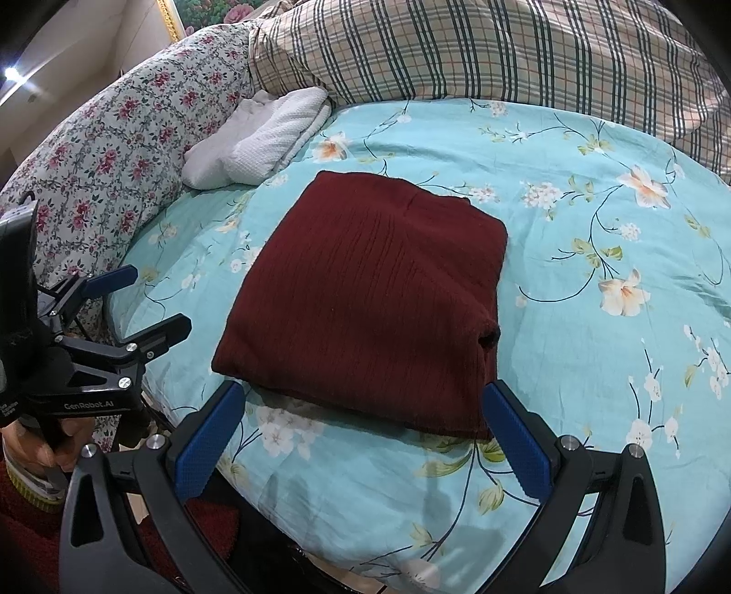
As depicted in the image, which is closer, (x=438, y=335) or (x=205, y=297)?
(x=438, y=335)

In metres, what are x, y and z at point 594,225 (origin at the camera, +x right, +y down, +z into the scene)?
(0.290, -0.094, 0.249)

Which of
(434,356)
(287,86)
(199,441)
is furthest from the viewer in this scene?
(287,86)

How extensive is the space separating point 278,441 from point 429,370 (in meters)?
0.137

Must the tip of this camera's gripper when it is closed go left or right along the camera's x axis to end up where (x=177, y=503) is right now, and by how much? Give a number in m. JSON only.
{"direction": "left", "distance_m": 0.046}

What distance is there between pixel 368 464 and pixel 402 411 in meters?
0.053

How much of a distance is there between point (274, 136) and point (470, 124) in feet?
1.309

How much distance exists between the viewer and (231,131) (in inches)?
23.07

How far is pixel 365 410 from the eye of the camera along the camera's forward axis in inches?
6.97

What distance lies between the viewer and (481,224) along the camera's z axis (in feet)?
0.802

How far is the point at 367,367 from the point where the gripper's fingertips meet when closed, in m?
0.053

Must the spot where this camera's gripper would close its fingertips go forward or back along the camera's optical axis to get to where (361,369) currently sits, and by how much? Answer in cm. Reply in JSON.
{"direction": "forward", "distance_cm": 5.2}

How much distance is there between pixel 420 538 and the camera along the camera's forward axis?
134 mm

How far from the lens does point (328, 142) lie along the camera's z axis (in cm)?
50.7

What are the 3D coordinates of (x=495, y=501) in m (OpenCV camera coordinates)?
(0.089, 0.133, 0.135)

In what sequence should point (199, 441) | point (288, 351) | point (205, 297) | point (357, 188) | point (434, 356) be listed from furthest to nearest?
1. point (205, 297)
2. point (357, 188)
3. point (288, 351)
4. point (434, 356)
5. point (199, 441)

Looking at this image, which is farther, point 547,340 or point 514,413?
point 547,340

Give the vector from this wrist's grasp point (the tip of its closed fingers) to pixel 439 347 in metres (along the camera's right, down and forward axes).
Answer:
(0.049, -0.006, 0.044)

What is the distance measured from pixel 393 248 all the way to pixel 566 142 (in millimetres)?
412

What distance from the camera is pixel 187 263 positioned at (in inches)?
15.94

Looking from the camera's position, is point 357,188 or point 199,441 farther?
point 357,188

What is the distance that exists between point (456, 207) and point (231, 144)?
0.562 m

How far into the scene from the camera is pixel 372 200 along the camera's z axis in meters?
0.266

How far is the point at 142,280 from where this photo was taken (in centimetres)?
41.6

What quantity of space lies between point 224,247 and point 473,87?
21.95 inches

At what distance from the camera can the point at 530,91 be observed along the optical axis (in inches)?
13.58

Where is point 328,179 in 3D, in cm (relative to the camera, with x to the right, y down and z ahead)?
(-3.8, -14.0, 30.2)
